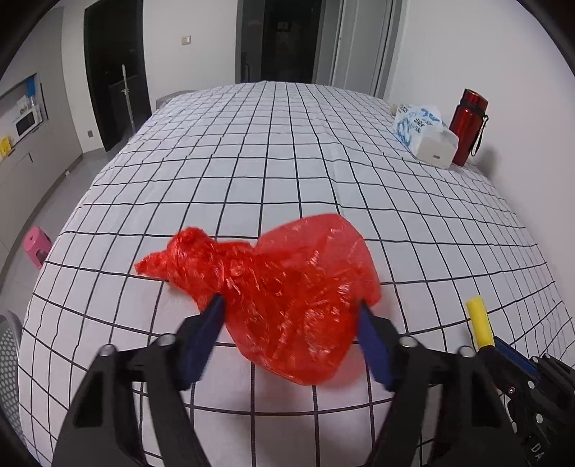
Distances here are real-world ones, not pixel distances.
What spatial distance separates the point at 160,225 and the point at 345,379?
21.1 centimetres

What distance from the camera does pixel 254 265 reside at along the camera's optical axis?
0.111m

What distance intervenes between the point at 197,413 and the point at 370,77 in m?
2.129

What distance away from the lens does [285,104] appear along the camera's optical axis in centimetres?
47.4

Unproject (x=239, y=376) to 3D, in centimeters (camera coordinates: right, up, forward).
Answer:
(-3.1, -8.7, 11.8)

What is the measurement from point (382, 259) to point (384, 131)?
0.374 metres

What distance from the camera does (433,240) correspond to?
209 mm

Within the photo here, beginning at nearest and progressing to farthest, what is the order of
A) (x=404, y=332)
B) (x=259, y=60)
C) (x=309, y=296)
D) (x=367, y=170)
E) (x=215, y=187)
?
(x=309, y=296) < (x=404, y=332) < (x=215, y=187) < (x=367, y=170) < (x=259, y=60)

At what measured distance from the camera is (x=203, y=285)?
112mm

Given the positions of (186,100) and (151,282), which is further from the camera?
(186,100)

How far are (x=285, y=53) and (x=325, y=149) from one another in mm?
3284

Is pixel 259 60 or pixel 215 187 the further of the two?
pixel 259 60

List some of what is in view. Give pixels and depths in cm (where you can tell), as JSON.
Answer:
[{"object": "pink stool", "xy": [36, 244]}, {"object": "checked tablecloth", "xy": [288, 151], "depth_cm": 30.0}, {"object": "crumpled red plastic bag", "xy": [288, 287], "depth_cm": 10.4}]

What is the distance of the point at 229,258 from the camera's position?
11.7 centimetres

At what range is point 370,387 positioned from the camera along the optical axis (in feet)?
0.381

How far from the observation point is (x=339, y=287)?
100mm

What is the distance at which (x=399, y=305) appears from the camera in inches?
6.19

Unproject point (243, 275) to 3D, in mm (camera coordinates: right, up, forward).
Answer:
(-22, -18, 108)
